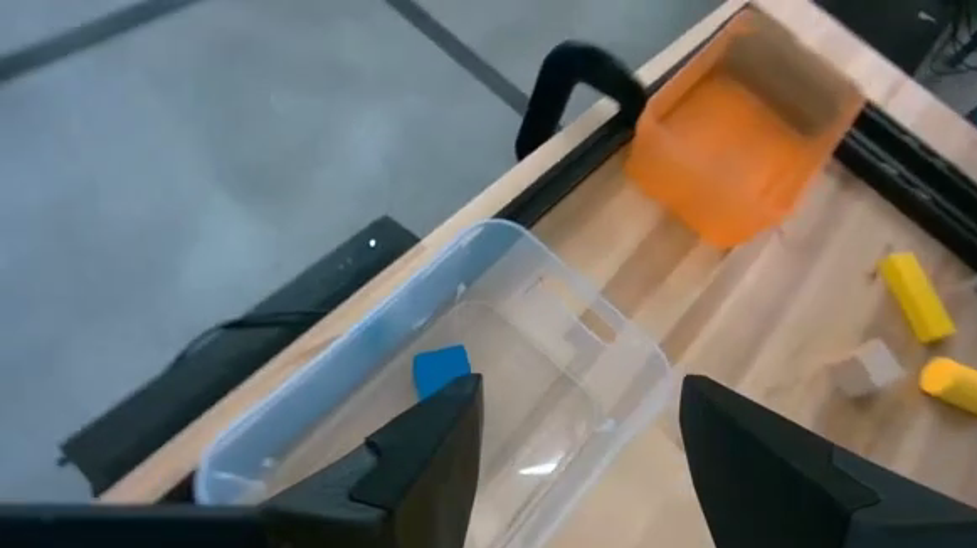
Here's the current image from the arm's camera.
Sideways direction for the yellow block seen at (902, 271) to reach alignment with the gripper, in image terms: left.
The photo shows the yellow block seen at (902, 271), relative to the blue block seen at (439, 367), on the right.
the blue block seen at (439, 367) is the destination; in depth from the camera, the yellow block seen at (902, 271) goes closer
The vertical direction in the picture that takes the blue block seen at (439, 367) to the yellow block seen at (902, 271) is up.
